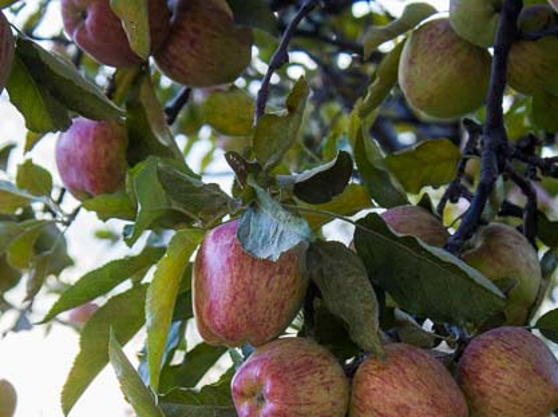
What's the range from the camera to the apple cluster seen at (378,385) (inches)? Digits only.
37
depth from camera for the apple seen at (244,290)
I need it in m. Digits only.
0.96
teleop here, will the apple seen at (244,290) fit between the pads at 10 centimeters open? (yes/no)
yes
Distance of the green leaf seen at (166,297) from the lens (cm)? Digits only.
99
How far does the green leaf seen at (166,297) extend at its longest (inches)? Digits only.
4
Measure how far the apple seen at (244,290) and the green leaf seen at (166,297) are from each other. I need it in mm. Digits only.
57
